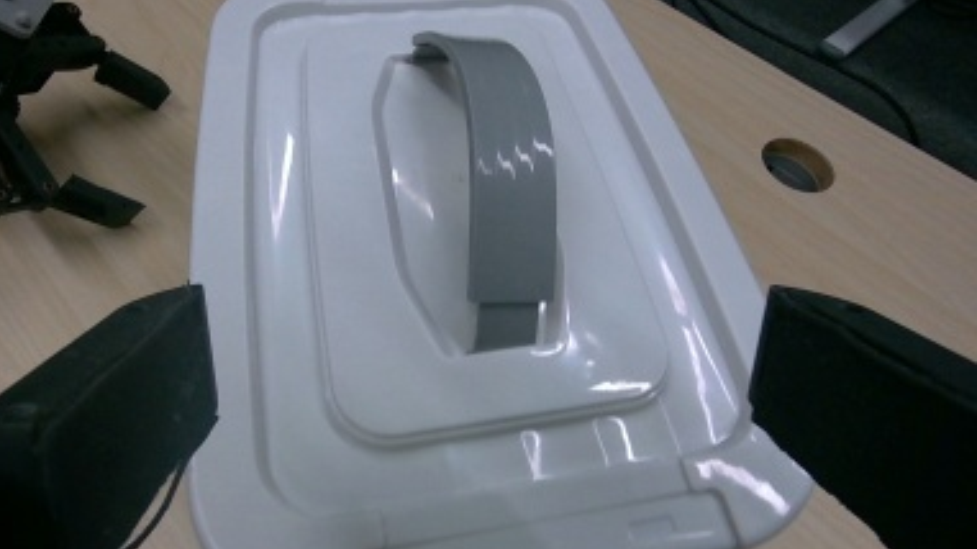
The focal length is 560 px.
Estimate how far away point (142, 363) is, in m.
0.067
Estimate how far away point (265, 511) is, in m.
0.131
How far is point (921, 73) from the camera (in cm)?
142.4
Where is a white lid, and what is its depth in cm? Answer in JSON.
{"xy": [403, 342], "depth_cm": 15.6}
